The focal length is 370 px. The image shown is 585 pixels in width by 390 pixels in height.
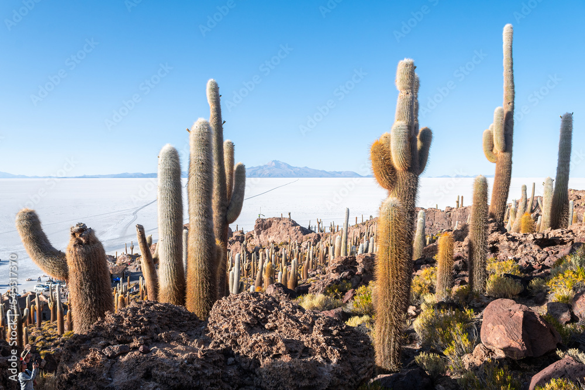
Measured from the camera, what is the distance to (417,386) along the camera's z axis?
3793mm

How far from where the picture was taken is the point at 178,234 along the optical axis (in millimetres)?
6312

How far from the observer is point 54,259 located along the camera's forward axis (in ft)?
17.8

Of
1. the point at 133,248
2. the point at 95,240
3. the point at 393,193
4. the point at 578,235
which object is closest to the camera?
the point at 95,240

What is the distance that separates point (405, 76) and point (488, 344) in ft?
16.5

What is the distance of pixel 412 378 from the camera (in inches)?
151

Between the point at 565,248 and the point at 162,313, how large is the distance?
31.0ft

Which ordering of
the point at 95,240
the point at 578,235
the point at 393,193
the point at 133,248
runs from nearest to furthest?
the point at 95,240
the point at 393,193
the point at 578,235
the point at 133,248

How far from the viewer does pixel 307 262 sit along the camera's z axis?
13.7 meters

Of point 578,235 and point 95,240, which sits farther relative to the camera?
point 578,235

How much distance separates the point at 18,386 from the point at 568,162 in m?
13.8

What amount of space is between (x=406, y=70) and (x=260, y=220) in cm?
1720

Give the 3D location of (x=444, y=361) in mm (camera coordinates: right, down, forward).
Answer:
(1921, 2102, 4637)

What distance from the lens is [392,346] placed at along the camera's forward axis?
4945 millimetres

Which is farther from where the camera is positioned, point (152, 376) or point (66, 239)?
point (66, 239)

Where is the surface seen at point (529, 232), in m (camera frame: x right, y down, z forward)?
(7.73, 1.22, 11.94)

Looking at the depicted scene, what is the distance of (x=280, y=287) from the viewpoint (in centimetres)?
860

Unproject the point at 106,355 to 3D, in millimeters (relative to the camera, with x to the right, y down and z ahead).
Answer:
(-1426, 1230, 2812)

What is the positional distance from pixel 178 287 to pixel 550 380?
5078mm

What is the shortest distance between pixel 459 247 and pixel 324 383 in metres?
9.33

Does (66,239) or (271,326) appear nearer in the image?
(271,326)

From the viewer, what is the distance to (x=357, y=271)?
34.4 feet

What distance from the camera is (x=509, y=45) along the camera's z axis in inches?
467
